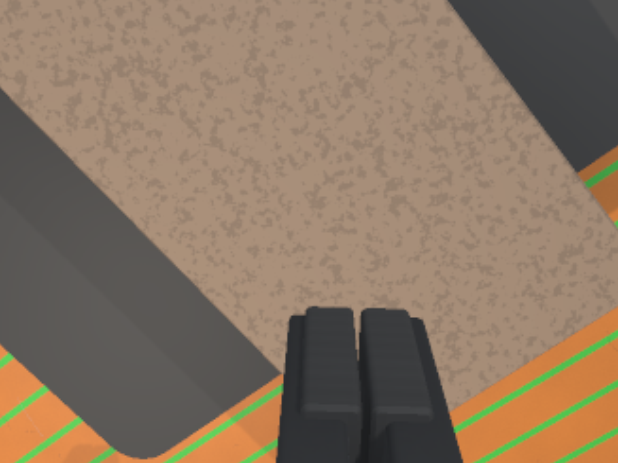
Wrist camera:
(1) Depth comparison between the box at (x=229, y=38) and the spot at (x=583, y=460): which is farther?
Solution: spot at (x=583, y=460)
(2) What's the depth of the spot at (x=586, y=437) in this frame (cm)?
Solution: 27.0
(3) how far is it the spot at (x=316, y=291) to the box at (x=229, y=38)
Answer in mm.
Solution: 81
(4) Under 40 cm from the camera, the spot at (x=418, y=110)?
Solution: Yes
